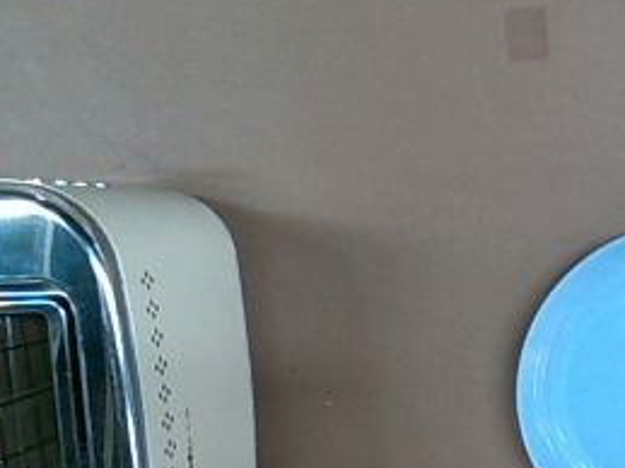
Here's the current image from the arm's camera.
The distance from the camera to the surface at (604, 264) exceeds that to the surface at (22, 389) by 7.4 centimetres.
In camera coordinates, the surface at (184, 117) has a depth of 59.2 centimetres.
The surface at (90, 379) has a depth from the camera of 42.0 centimetres.
